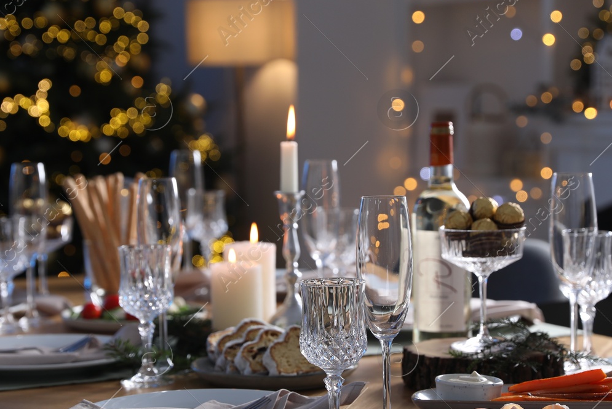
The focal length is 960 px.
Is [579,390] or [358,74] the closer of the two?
[579,390]

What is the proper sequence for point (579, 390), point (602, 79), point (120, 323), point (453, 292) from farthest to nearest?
point (602, 79), point (120, 323), point (453, 292), point (579, 390)

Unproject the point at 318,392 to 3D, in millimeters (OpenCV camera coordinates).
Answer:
(16, 239, 1222)

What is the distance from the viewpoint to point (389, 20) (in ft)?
14.5

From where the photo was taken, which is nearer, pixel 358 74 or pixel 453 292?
pixel 453 292

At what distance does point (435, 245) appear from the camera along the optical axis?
132 centimetres

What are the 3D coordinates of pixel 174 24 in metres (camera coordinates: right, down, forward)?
(-0.78, -1.06, 5.68)

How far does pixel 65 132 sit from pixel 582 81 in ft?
7.12

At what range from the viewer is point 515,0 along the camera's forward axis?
4283 mm

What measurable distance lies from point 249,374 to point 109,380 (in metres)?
0.22

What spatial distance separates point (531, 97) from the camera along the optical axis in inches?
163

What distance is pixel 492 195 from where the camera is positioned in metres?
4.20

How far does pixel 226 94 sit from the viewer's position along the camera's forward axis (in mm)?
5482

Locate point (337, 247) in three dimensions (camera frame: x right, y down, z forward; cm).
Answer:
(6, 8, 168)

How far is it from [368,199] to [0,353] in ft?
2.13

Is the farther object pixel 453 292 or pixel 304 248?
pixel 304 248

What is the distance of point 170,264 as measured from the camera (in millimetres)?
1396

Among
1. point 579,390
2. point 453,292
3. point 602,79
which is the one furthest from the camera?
point 602,79

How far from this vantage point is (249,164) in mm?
5326

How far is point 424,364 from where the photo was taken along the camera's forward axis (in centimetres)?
121

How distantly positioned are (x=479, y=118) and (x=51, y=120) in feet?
6.19

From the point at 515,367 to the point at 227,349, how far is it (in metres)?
0.36

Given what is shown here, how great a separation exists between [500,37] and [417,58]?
0.39 m
